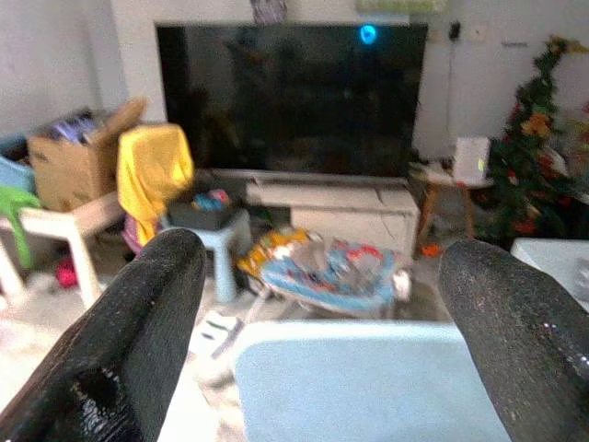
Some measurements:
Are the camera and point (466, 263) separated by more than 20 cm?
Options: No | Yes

No

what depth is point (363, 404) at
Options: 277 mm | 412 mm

412 mm

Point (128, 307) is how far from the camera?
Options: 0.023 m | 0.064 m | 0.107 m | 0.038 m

0.064 m

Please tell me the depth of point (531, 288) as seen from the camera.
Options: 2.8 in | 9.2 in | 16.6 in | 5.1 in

2.8 in

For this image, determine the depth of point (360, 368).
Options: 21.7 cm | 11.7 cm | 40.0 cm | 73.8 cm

40.0 cm

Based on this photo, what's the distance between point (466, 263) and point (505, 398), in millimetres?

30 mm.

